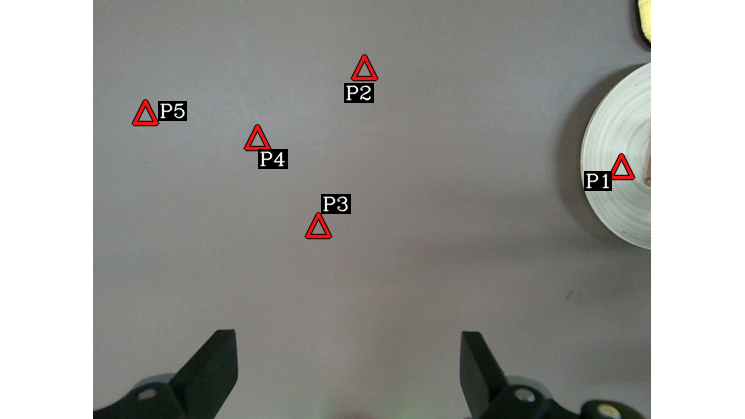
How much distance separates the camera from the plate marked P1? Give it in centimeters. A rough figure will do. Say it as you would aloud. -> Sixty centimetres
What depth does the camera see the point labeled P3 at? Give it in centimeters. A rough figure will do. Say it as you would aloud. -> Sixty-four centimetres
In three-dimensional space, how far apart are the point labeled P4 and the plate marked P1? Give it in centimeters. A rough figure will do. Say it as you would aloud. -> Fifty-nine centimetres
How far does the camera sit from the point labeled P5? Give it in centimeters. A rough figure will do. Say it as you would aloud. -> Sixty-one centimetres
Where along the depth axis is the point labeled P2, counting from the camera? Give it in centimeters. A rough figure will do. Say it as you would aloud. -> Sixty centimetres
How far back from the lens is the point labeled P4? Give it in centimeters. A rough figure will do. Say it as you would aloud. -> Sixty-two centimetres
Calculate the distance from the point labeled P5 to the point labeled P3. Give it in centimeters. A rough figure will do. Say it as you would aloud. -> Thirty-three centimetres
